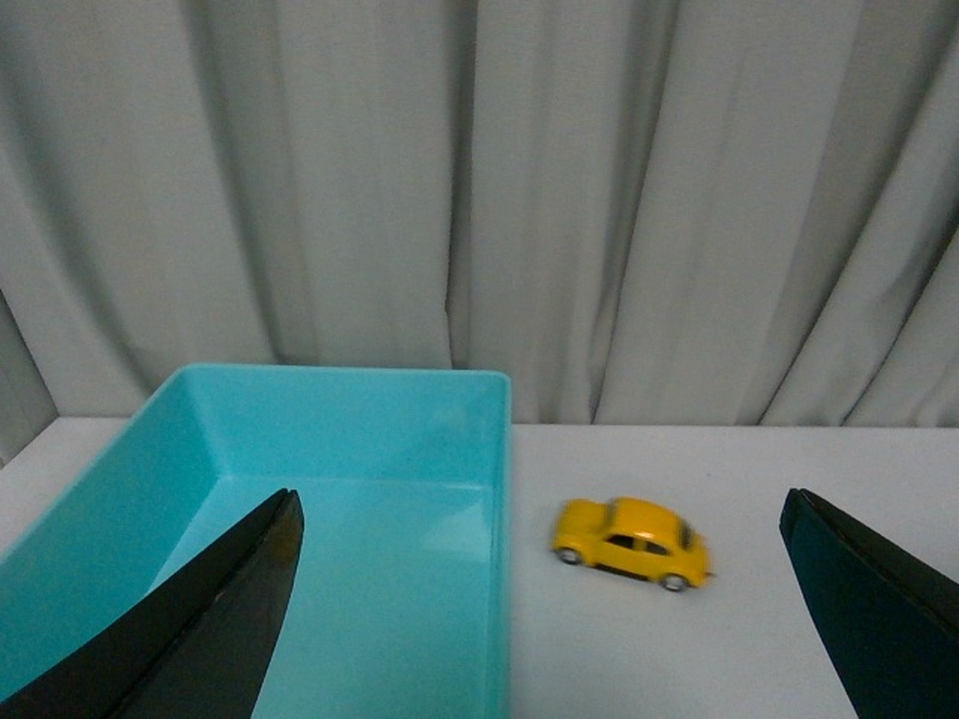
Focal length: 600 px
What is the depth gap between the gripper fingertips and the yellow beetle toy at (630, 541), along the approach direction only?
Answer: 215 mm
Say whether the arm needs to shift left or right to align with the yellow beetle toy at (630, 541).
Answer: right
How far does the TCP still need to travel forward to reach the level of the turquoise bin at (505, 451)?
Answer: 212 mm
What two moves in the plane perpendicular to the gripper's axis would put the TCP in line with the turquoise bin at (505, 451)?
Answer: 8 mm right, then 156 mm down
